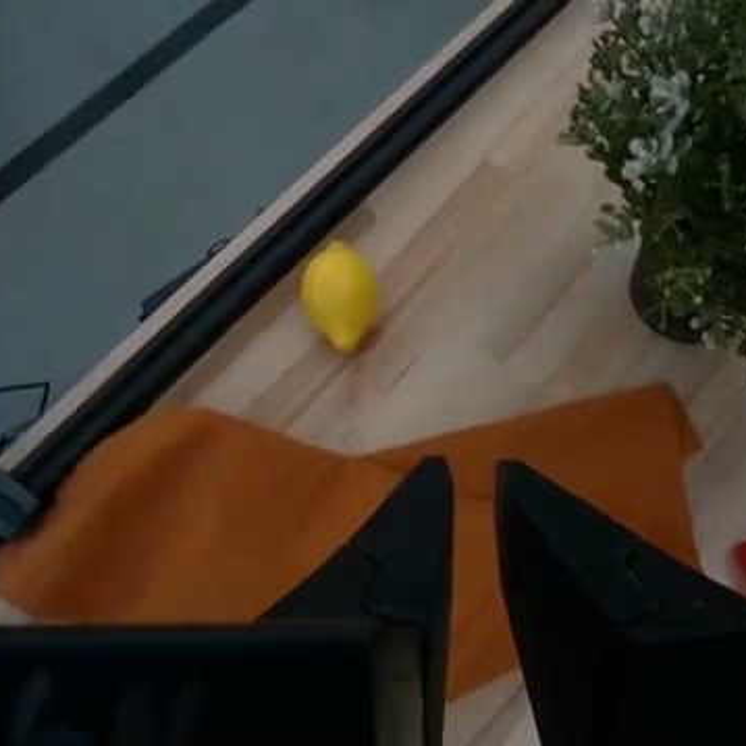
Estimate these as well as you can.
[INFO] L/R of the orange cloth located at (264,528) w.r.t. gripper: Left.
